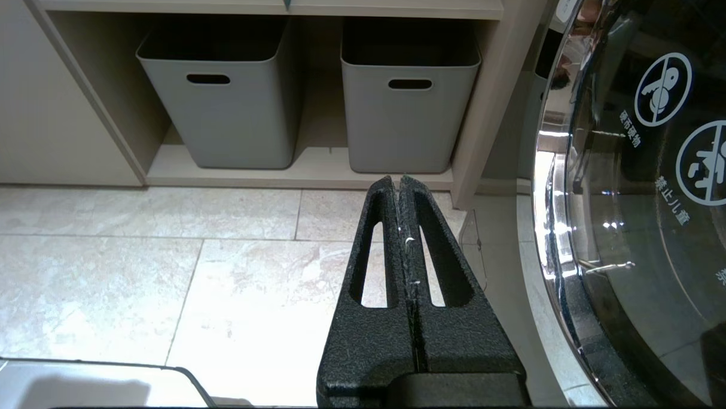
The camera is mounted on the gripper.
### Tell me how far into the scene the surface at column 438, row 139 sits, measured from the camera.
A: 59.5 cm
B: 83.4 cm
B

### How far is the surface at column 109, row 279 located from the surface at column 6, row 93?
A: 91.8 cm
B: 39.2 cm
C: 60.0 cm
B

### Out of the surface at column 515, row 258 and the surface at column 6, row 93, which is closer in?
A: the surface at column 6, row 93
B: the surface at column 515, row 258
B

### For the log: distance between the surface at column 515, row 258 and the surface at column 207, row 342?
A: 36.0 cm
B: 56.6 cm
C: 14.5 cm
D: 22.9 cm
B

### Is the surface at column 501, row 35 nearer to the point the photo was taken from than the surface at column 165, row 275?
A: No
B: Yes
B

